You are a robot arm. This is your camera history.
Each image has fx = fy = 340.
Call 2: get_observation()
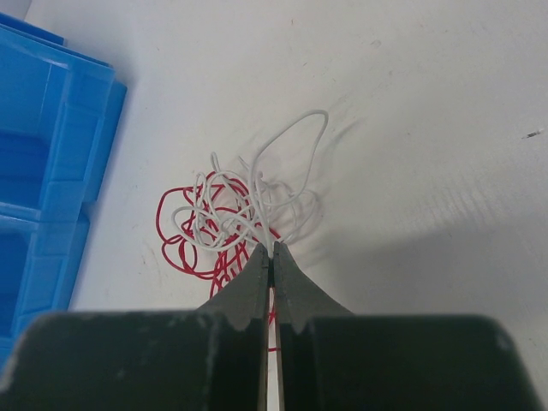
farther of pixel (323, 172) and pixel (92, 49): pixel (92, 49)
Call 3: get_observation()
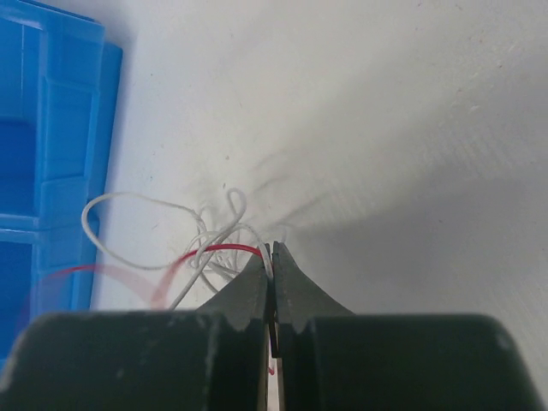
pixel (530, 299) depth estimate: 4.4 in
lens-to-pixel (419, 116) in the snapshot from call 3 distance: 5.0 in
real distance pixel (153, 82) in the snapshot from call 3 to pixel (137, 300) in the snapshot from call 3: 6.9 in
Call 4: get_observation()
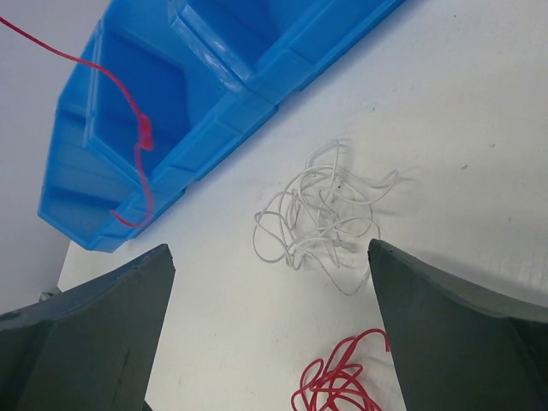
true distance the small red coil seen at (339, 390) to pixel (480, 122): 6.5 in
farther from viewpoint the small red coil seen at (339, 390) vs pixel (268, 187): pixel (268, 187)
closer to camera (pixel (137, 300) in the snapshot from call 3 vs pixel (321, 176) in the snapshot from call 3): pixel (321, 176) in the snapshot from call 3
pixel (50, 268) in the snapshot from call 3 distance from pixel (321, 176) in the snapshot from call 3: 9.6 in
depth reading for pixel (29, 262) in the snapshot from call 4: 26.6 in
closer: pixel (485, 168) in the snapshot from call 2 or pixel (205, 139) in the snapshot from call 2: pixel (485, 168) in the snapshot from call 2
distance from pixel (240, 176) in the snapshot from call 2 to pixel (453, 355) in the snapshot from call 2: 7.9 in
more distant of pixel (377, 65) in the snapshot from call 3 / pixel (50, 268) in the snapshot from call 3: pixel (50, 268) in the snapshot from call 3
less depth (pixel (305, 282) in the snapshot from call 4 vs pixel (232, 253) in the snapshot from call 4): pixel (305, 282) in the snapshot from call 4
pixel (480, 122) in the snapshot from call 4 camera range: 7.2 in
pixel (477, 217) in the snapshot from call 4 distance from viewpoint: 6.8 in
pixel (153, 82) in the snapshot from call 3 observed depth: 9.1 in
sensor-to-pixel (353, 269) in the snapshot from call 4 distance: 8.5 in
